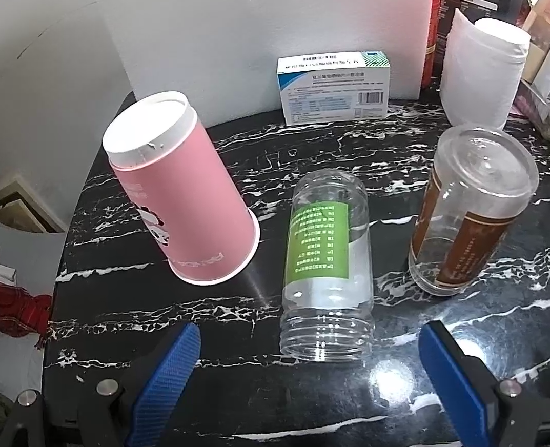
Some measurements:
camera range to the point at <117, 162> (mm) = 166
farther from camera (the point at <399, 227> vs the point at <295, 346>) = point at <399, 227>
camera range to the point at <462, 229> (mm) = 145
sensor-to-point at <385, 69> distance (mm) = 290
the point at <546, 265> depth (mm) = 202
